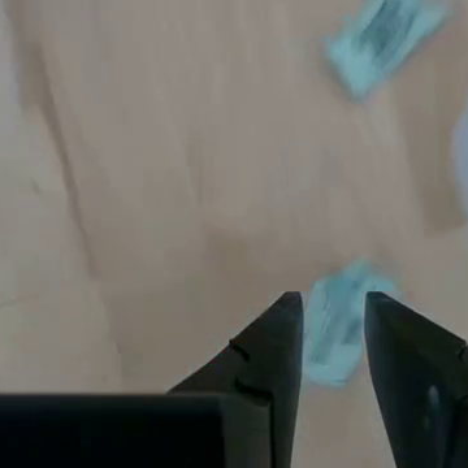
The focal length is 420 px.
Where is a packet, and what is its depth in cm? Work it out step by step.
Location: (342, 330)
Edges: (306, 377), (370, 264)
Apparent span = √((370 − 306)² + (377 − 264)²) = 130 px
Actual span ≈ 5.3 cm
Depth = focal length × actual span ÷ apparent span = 420 × 5.3 ÷ 130 = 17.1 cm
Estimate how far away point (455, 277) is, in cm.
18.0
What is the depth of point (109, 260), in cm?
16.4
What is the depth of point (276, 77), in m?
0.175
